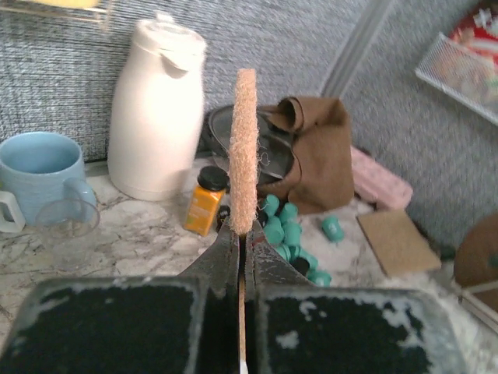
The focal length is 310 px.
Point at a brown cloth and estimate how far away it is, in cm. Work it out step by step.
Pixel: (317, 185)
Edge pixels: (306, 97), (306, 213)
Span in pixels = 213 - 97 = 116 px
Real span: about 21.8 cm
Depth = focal length * real span / span in pixels = 310 * 21.8 / 116 = 58.3 cm
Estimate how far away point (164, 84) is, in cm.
38.5
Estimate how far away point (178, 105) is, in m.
0.409
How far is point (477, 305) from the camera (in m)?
0.520
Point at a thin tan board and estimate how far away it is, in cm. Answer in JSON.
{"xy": [401, 251], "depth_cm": 57.6}
